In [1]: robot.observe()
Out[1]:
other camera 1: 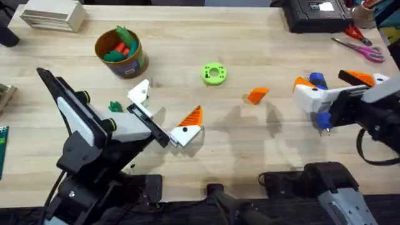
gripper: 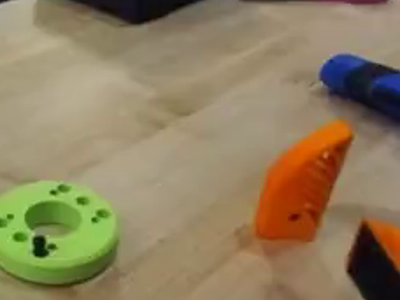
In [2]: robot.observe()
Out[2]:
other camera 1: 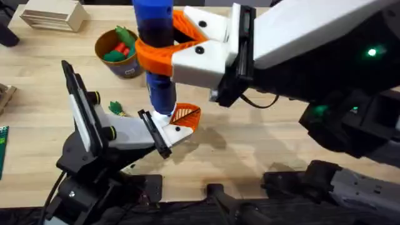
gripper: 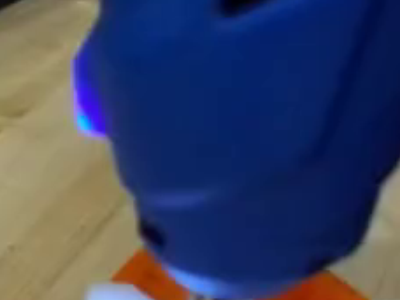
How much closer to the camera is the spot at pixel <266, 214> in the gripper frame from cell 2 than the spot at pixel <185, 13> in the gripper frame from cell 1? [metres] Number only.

0.692

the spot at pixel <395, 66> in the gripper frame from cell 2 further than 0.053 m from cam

yes

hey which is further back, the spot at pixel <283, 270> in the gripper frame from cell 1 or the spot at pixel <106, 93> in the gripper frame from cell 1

spot at pixel <106, 93> in the gripper frame from cell 1

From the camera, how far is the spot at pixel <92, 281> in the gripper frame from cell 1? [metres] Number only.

0.399

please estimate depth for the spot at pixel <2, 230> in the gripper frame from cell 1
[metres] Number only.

0.394

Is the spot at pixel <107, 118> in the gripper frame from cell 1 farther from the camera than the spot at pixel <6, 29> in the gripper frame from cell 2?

no

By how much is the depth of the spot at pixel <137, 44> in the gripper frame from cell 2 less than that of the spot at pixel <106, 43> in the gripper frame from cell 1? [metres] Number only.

0.600

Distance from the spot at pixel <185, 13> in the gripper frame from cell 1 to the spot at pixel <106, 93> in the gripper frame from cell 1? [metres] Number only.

0.239

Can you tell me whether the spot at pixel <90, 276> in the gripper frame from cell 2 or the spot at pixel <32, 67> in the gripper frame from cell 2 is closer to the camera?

spot at pixel <90, 276> in the gripper frame from cell 2

